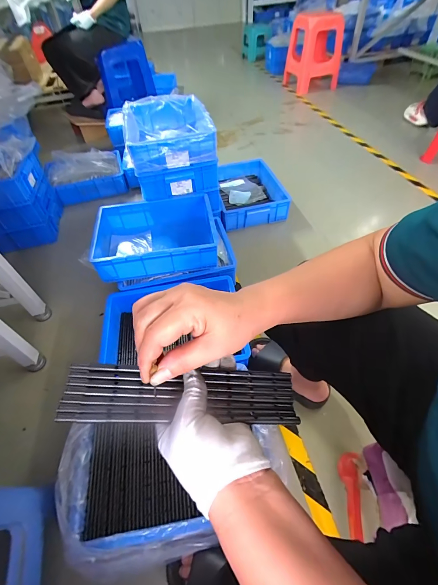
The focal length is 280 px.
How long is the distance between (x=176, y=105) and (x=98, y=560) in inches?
59.41

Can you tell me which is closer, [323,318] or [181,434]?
[181,434]

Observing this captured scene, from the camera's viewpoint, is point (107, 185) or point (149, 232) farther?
point (107, 185)

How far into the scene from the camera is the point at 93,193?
4.951 ft

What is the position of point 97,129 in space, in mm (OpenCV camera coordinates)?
(-901, -1211, 2090)

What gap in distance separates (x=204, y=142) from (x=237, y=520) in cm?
103.9

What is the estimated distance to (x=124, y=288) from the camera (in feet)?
3.102

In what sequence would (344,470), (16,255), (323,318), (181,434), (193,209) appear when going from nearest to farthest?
(181,434) → (323,318) → (344,470) → (193,209) → (16,255)

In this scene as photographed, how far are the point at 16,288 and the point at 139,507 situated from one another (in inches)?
28.69

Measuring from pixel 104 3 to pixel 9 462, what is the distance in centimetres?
249.0

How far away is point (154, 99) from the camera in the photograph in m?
1.232

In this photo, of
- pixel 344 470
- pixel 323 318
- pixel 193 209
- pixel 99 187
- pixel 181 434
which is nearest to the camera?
pixel 181 434

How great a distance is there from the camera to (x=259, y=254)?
1.226 metres

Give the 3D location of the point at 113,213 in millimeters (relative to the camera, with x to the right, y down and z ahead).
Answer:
(-404, -301, 1075)

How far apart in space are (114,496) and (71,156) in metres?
1.664

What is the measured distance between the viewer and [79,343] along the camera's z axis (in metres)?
0.947

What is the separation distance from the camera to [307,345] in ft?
1.573

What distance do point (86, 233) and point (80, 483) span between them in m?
1.174

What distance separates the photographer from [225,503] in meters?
0.197

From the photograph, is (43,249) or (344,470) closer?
(344,470)

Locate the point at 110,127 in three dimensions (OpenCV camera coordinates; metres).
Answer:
(-0.662, -1.002, 1.705)

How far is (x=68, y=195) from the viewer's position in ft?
4.817

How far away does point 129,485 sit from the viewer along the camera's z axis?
590 millimetres
